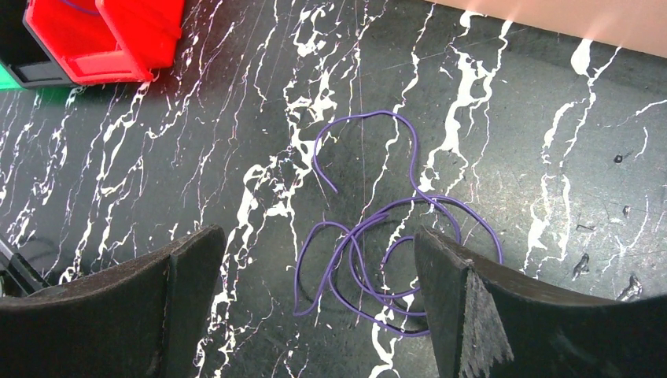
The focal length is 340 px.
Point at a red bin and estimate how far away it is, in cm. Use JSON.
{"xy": [130, 41], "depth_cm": 29.2}
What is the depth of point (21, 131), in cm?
46.9
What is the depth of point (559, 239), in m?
0.175
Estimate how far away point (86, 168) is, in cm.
38.2
